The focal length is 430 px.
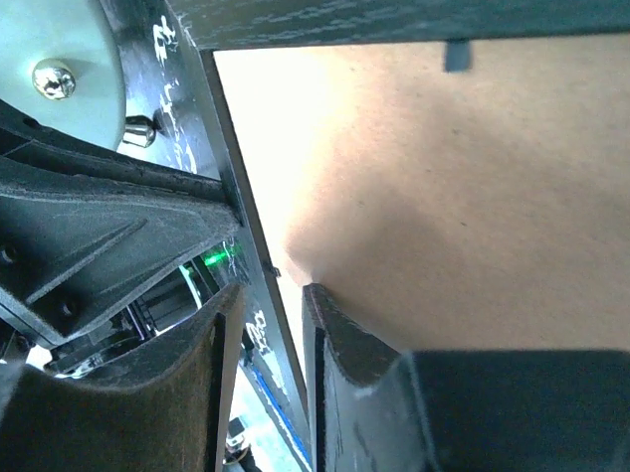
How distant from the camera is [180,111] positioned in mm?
258

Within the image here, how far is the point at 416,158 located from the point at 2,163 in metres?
0.13

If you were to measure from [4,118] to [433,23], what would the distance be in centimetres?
15.0

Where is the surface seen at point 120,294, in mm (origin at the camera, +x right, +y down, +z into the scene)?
(-76, 23, 164)

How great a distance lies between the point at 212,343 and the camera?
107mm

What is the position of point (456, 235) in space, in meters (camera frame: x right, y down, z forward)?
(0.027, 0.000, 0.083)

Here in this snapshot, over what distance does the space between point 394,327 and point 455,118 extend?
0.06 m

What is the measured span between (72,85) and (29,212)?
0.14 meters

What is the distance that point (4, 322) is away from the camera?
0.15 meters

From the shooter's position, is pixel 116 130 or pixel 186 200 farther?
pixel 116 130

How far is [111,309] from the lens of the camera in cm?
16.3

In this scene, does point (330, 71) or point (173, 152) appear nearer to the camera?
point (330, 71)

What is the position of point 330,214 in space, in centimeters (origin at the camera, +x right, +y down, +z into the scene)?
(0.4, -0.6, 12.2)

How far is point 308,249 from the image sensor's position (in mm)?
145

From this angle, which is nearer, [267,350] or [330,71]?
[330,71]

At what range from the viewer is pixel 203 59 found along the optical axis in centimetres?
14.5

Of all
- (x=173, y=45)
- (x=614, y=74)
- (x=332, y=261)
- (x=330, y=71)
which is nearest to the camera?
(x=614, y=74)

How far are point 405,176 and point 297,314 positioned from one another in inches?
4.18

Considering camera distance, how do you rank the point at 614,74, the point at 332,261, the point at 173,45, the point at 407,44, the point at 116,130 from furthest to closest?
the point at 116,130, the point at 173,45, the point at 332,261, the point at 407,44, the point at 614,74

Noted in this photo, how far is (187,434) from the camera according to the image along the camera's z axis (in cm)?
8.1

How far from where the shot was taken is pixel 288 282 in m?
0.17

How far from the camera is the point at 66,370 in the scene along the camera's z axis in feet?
1.17

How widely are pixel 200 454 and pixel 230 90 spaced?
0.357ft
